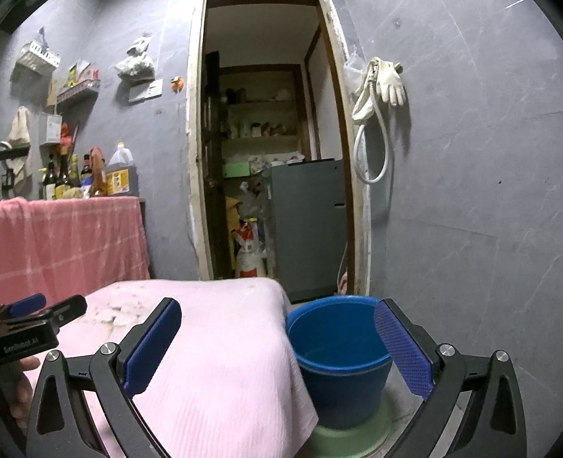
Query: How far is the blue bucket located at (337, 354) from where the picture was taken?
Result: The camera is 0.573 metres from the blue bucket located at (337, 354).
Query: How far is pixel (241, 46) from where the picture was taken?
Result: The camera is 1.611 metres from pixel (241, 46).
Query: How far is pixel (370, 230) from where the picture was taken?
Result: The camera is 0.993 metres from pixel (370, 230).
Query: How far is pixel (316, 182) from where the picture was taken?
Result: The camera is 1.326 metres from pixel (316, 182).
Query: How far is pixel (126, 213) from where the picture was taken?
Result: The camera is 0.677 metres from pixel (126, 213).
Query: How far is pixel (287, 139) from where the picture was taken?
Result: The camera is 2.158 metres from pixel (287, 139).
